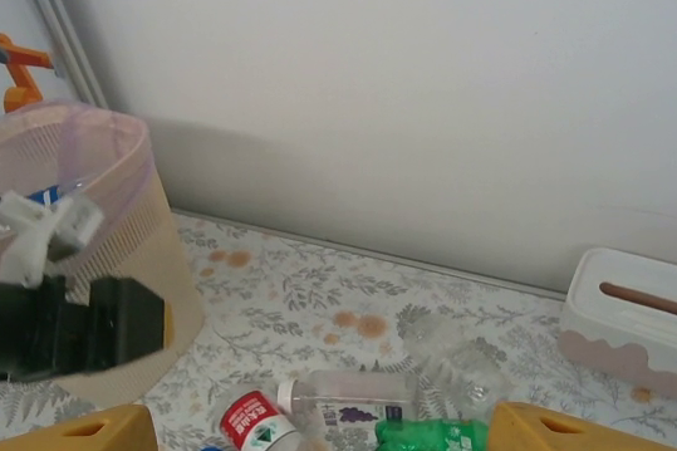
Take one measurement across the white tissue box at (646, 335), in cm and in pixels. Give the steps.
Actual span: about 14.5 cm
Opposite edges: (635, 383), (665, 262)
Span in pixels = sqrt((665 - 635)^2 + (383 - 262)^2) = 125 px
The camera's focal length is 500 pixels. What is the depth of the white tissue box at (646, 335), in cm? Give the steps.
Depth = focal length * actual span / span in pixels = 500 * 14.5 / 125 = 58.0 cm
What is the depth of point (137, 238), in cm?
55.2
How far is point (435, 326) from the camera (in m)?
0.642
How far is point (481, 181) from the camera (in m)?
0.666
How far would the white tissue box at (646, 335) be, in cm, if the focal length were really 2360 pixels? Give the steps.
Depth = focal length * actual span / span in pixels = 2360 * 14.5 / 125 = 273.8 cm
